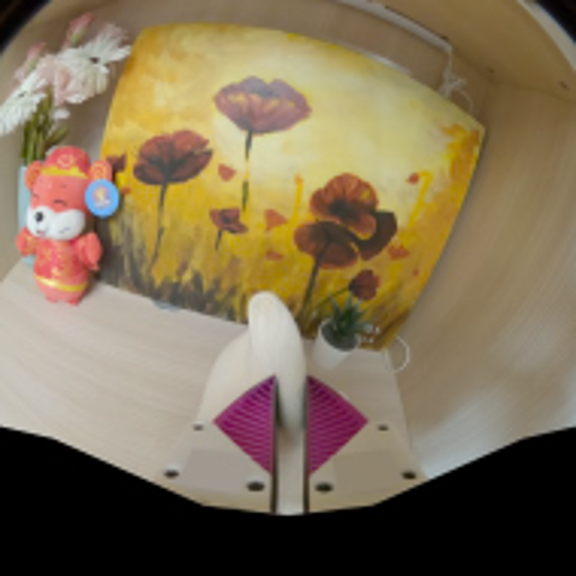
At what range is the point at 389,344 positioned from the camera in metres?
0.41

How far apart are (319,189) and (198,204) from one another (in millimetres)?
144

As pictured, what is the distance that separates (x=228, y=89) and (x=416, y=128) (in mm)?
222

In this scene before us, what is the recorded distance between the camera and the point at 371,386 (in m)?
0.36

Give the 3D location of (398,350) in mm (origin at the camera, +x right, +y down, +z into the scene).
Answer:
(179, 102, 397)

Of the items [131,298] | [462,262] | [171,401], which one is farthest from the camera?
[131,298]

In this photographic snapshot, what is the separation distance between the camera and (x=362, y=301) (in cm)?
36.5

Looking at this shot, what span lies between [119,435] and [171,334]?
0.16m

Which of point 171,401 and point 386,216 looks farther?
point 386,216

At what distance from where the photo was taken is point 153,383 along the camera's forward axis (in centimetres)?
27.4

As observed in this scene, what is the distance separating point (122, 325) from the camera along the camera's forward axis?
31.3cm

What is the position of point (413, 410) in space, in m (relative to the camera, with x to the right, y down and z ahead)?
(0.178, 0.177, 0.317)

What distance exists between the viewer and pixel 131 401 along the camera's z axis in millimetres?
245

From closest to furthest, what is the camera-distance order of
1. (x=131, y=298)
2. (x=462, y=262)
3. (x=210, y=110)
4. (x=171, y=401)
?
(x=210, y=110)
(x=171, y=401)
(x=462, y=262)
(x=131, y=298)

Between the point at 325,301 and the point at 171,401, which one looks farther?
the point at 325,301

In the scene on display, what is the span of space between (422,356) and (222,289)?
0.974 feet

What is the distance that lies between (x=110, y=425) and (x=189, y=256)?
9.33 inches

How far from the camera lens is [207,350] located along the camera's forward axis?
33.5cm

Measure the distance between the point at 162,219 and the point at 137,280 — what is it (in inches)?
4.09

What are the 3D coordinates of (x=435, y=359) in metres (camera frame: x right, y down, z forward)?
(0.198, 0.098, 0.310)

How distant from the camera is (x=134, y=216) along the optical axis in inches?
11.63

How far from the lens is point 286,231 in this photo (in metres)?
0.31
